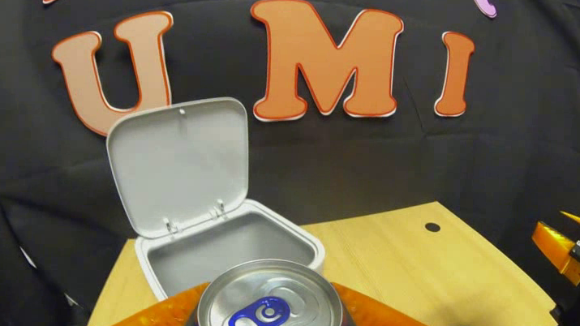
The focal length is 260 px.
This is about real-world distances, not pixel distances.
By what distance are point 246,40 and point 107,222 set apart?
65.5 centimetres

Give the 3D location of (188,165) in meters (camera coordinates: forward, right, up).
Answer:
(0.336, -0.138, -0.003)

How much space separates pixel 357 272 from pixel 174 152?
1.792 ft

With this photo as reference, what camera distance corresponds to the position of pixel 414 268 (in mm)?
589

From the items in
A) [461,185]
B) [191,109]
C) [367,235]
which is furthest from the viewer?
[461,185]

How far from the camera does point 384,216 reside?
839 millimetres

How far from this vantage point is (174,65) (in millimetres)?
448

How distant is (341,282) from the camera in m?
0.567

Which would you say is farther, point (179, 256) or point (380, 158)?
point (380, 158)

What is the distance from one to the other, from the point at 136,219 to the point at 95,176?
0.356 meters

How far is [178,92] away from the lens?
47.6 cm

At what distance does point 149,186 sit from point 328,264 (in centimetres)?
51.2

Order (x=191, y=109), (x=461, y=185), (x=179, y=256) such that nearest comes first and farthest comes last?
(x=191, y=109)
(x=179, y=256)
(x=461, y=185)

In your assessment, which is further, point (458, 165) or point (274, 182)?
point (458, 165)

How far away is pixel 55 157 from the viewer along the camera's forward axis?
446 millimetres

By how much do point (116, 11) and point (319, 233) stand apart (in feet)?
2.788

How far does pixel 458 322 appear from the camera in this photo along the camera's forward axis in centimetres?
38.9

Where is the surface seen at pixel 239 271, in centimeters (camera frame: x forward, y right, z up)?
(11.3, -2.4, -5.9)

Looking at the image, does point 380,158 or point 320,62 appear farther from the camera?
point 380,158

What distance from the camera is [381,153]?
696mm

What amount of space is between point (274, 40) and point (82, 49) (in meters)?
0.416

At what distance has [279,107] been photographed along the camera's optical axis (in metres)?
0.547

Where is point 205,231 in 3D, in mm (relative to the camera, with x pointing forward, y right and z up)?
(380, -132, -122)
